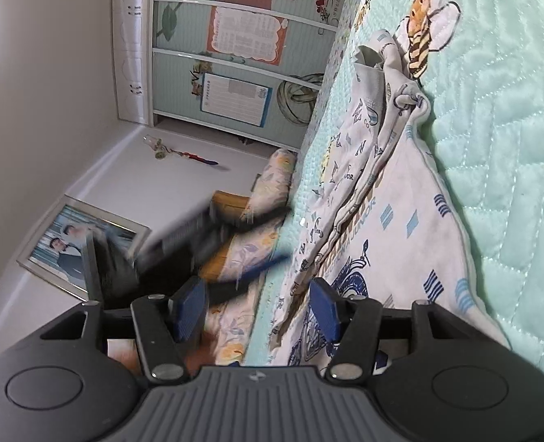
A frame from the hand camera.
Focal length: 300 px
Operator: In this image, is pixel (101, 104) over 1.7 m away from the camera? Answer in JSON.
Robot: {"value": true}
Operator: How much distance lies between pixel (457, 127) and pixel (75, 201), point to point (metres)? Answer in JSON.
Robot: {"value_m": 2.72}
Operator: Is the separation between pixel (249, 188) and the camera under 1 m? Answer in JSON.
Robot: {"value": false}
